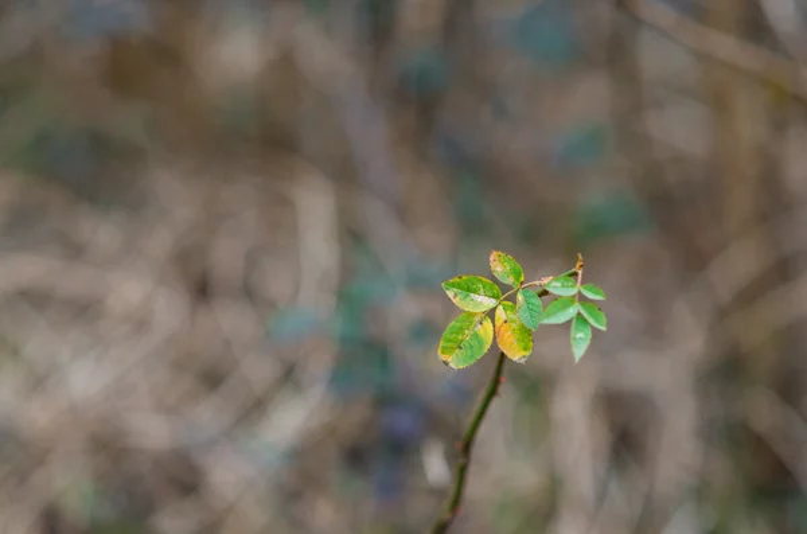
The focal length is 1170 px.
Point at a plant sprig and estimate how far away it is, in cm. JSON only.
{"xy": [517, 312], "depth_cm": 46.3}
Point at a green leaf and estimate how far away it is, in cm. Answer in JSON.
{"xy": [513, 332], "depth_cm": 46.2}
